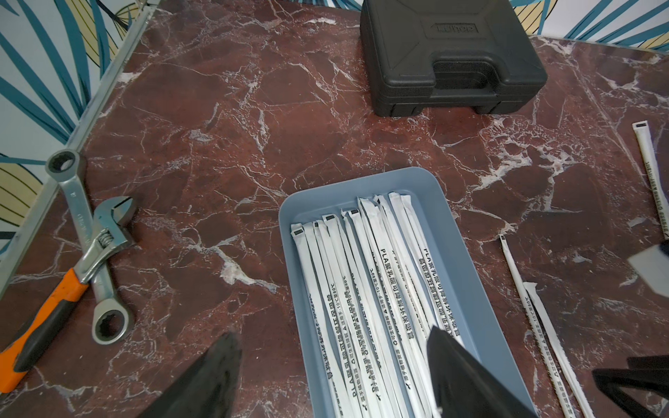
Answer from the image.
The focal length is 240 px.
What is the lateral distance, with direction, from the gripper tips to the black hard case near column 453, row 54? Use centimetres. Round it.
16 centimetres right
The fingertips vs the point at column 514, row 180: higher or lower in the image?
lower
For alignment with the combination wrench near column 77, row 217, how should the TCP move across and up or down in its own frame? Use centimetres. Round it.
29 centimetres left and 4 centimetres down
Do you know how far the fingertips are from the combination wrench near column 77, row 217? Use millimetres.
338 millimetres
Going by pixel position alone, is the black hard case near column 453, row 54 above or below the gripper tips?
above
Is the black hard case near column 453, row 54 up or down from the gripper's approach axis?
up
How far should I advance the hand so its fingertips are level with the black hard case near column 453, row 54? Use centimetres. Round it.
31 centimetres
